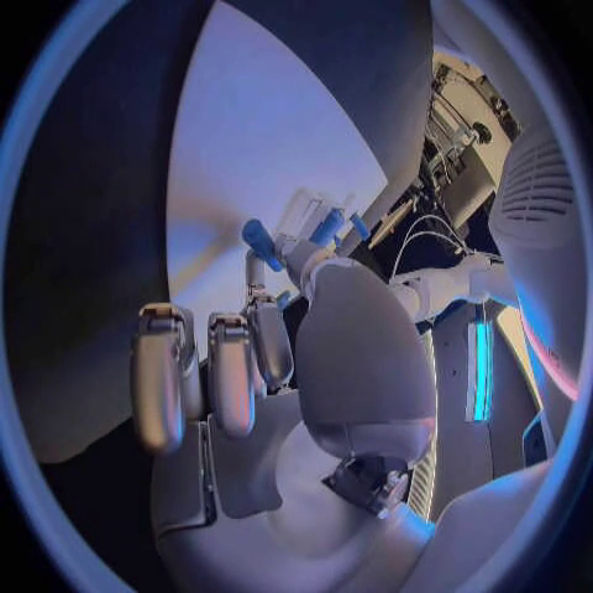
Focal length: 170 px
The point at (x=362, y=198) is farther from the camera than the point at (x=258, y=132) by 18 centimeters.
The z-distance from the camera to the point at (x=424, y=293) is 33 centimeters.
Along the camera's viewing axis, the point at (x=241, y=277) is 18 centimeters out.
The actual distance between the point at (x=393, y=218) and the point at (x=161, y=271) is close to 190 centimeters.
The point at (x=169, y=269) appears at a camera distance of 10 centimeters.
The distance of the point at (x=362, y=198) from the point at (x=241, y=277) is about 22 centimeters.
The 3D distance between the point at (x=169, y=269) and the point at (x=424, y=293) comes to 48 centimeters.
